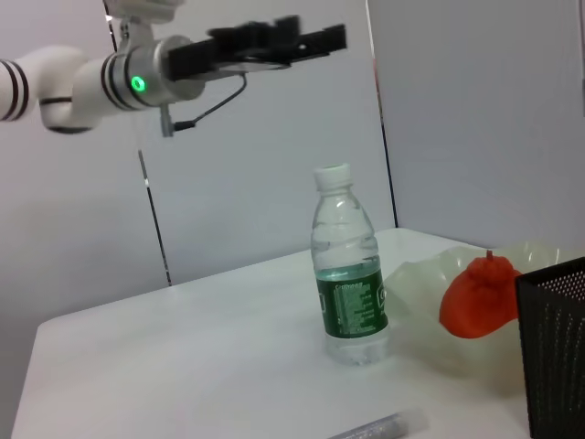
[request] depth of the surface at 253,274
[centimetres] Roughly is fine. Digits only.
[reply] 85
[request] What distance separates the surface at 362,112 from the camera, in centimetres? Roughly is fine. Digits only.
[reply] 95
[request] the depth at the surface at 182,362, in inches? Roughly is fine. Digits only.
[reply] 23
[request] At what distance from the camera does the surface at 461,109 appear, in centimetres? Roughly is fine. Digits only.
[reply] 77
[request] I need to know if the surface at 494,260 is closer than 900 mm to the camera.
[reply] Yes.
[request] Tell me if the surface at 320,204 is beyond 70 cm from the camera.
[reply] No.
